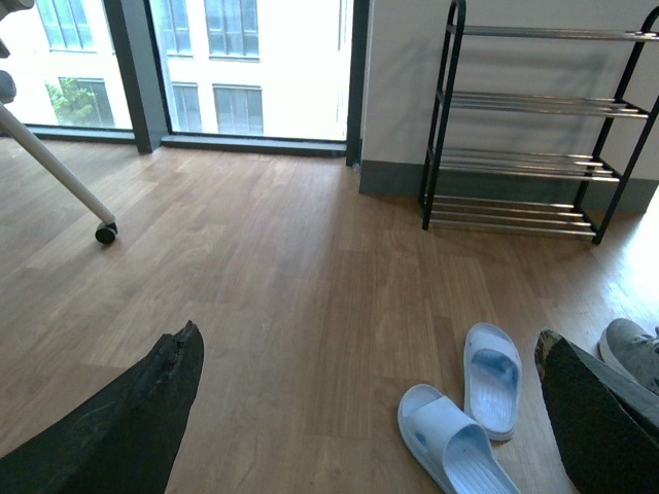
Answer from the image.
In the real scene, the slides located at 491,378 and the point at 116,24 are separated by 1693 mm, point to point.
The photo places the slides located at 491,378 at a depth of 686 mm.
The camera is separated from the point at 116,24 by 1496 mm.
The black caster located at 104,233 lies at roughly 1039 mm from the camera.
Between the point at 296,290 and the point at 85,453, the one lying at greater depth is the point at 296,290.
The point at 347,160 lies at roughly 1587 mm from the camera.
